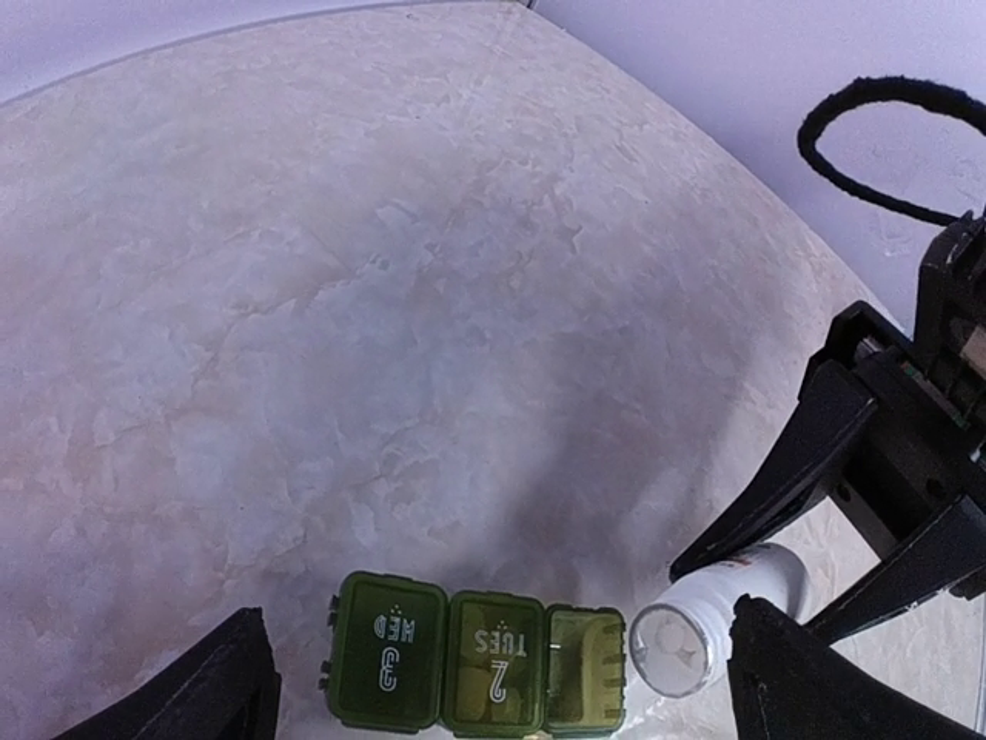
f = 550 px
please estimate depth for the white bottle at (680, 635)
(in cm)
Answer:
approx. 11.2 centimeters
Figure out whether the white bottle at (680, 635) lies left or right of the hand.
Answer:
right
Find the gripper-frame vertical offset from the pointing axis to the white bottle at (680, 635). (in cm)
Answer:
down: 1.8 centimeters
